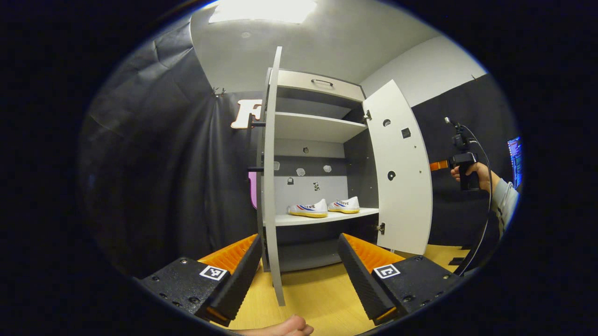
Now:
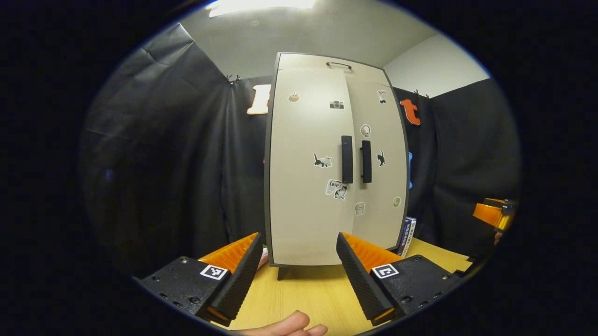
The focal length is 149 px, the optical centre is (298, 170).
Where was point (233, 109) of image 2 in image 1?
[217, 123]
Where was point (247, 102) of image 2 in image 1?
[231, 116]
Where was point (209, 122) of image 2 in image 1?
[194, 134]
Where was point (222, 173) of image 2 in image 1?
[205, 185]
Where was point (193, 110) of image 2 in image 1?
[182, 119]
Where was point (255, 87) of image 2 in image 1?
[239, 102]
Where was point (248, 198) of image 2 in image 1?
[231, 211]
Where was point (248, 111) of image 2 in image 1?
[232, 125]
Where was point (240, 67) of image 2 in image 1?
[226, 81]
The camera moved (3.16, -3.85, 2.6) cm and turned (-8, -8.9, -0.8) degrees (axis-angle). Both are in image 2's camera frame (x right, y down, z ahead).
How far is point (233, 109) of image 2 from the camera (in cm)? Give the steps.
Same point in image 1: (217, 123)
Lens distortion: too large to triangulate
Estimated depth ≈ 92.3 cm
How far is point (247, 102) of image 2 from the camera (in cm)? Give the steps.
Same point in image 1: (231, 116)
Lens distortion: too large to triangulate
Estimated depth ≈ 92.6 cm
